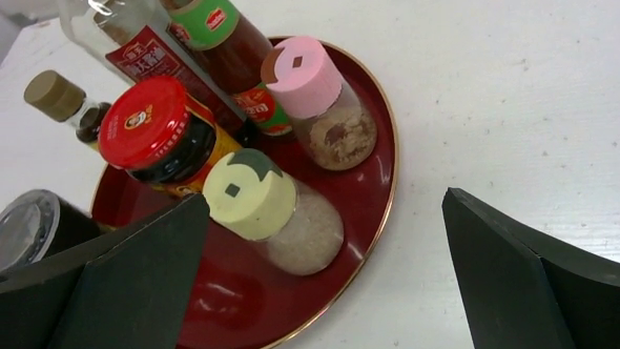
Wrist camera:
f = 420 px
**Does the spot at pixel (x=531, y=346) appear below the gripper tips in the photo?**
Yes.

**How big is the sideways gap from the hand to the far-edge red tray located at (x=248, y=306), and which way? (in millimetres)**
From here, 64mm left.

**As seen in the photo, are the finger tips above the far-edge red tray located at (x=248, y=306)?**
Yes.

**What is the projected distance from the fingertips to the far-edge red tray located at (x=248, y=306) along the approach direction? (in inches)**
1.2in ahead.

